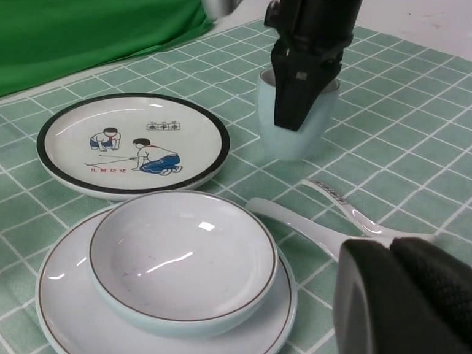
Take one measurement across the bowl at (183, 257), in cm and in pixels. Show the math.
True size ≈ 12.5 cm
Opposite edges: (88, 251), (273, 277)
Size in pixels = √((273 − 88)² + (277 − 251)²) = 187 px
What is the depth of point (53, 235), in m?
0.460
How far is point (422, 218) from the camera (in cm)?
49.3
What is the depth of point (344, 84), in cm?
72.2
